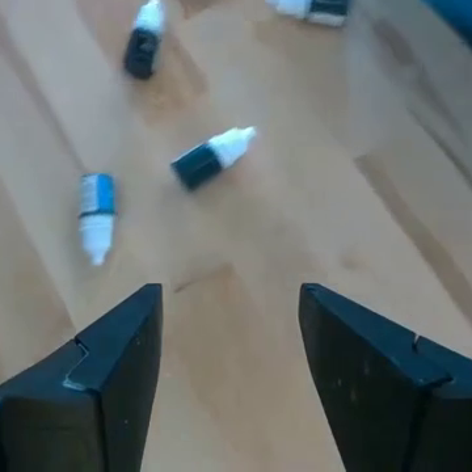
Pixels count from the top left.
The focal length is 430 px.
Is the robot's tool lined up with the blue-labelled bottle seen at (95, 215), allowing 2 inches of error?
no
